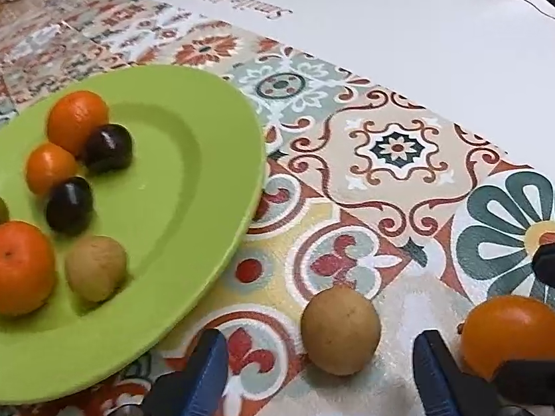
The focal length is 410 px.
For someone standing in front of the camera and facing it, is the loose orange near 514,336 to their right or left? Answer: left
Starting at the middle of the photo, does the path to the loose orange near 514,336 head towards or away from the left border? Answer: away from
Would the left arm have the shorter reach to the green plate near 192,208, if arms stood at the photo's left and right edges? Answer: yes
